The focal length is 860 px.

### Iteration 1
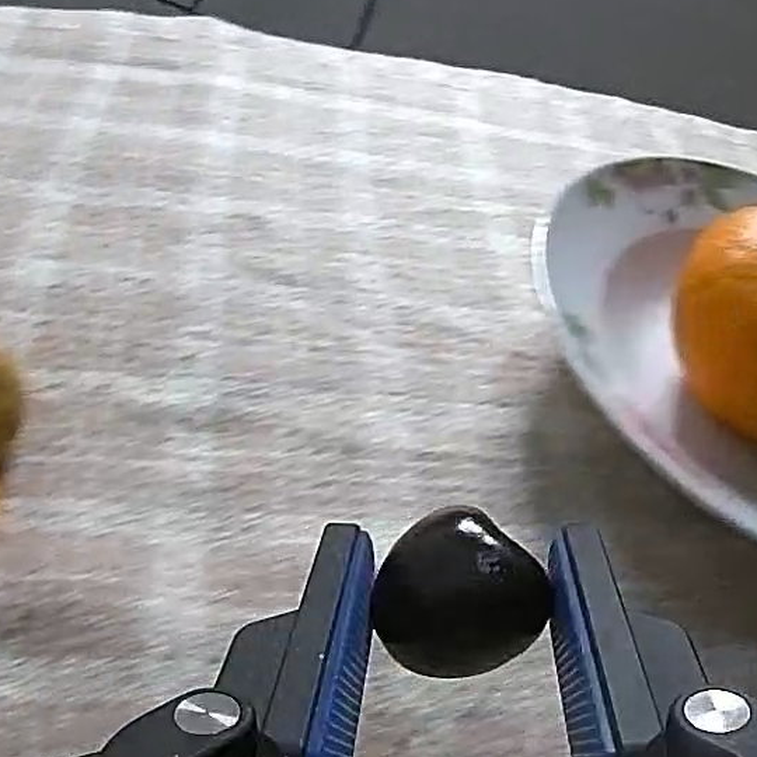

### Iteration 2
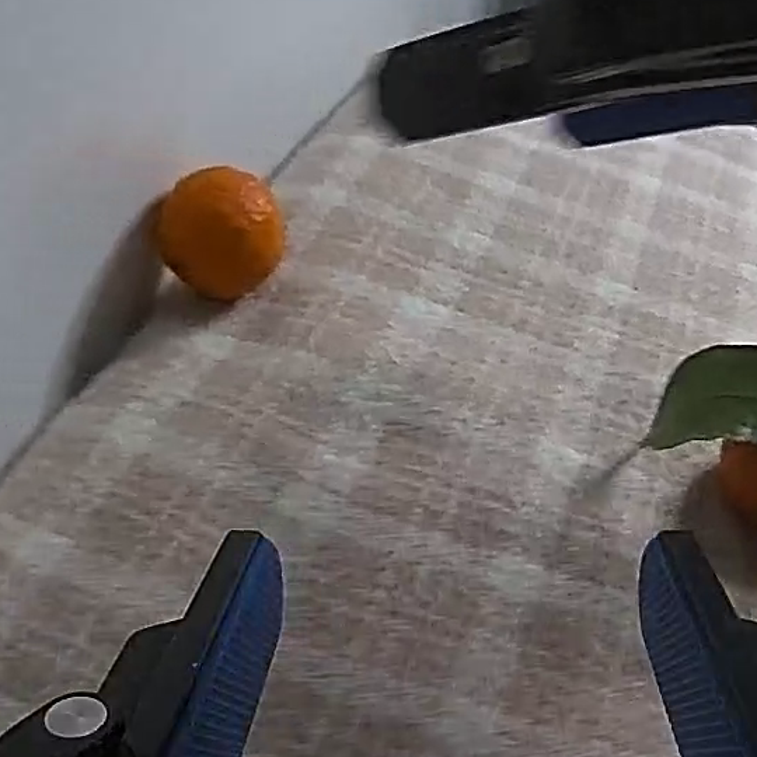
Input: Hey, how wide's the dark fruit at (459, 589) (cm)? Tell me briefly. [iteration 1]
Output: Around 2.3cm, I'd say.
